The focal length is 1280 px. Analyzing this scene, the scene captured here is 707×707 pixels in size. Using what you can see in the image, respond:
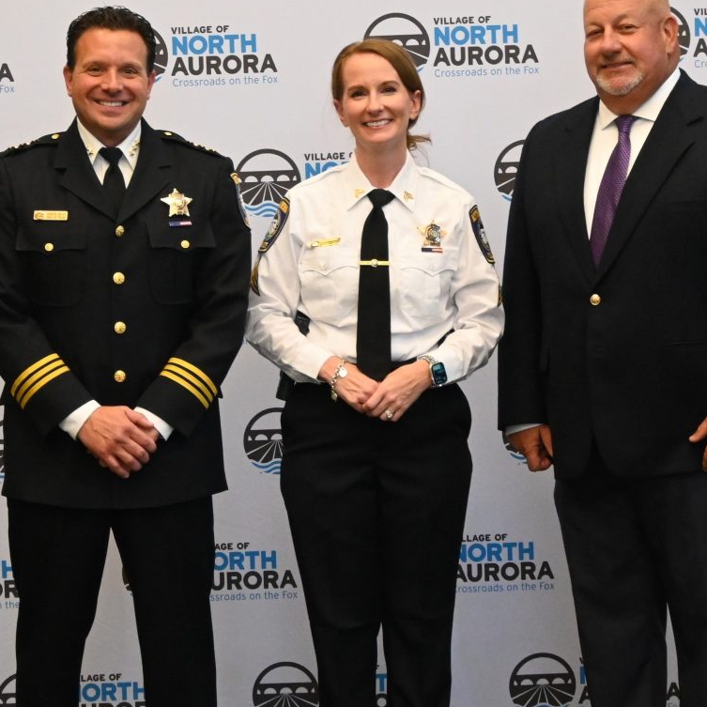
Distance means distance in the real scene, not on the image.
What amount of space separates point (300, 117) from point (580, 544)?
1.30m

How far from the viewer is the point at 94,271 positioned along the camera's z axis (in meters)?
2.49

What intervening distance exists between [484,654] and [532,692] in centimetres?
16

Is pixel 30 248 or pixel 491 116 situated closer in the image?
pixel 30 248

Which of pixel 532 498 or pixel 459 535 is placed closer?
pixel 459 535

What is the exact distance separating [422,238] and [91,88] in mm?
715

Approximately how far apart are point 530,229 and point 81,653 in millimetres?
1271

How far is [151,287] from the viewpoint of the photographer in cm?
251

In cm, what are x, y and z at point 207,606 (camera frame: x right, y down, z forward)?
(-30, 52, 262)

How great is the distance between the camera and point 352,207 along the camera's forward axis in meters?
2.65

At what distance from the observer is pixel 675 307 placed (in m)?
2.52

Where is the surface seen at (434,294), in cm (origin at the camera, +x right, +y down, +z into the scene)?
(17, -12, 262)

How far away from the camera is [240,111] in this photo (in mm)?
3258

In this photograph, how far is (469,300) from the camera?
268 centimetres

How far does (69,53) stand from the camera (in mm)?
2544

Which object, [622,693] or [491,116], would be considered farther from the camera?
[491,116]

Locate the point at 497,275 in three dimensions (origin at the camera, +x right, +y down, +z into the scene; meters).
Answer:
(0.30, -0.16, 2.70)

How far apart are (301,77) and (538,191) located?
0.85 m

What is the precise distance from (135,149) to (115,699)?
61.5 inches

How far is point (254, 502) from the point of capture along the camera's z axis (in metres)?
3.36

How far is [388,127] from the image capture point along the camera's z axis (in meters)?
2.58
